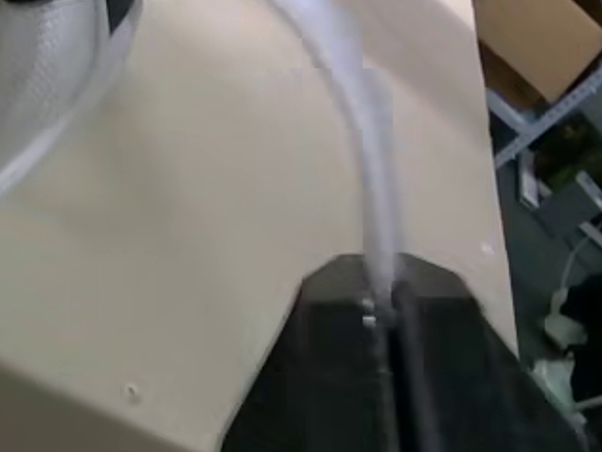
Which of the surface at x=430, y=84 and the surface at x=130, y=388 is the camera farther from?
The surface at x=430, y=84
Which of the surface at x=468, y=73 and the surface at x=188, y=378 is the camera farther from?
The surface at x=468, y=73
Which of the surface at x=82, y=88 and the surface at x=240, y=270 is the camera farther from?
The surface at x=240, y=270
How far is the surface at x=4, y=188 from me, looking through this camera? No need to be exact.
0.12 m
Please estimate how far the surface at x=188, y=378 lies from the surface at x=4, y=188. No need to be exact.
0.04 m
